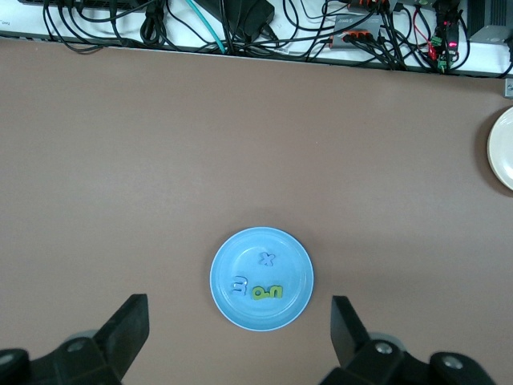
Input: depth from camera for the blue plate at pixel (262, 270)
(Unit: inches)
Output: About 24.3 inches
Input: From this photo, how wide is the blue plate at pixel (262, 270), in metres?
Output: About 0.199 metres
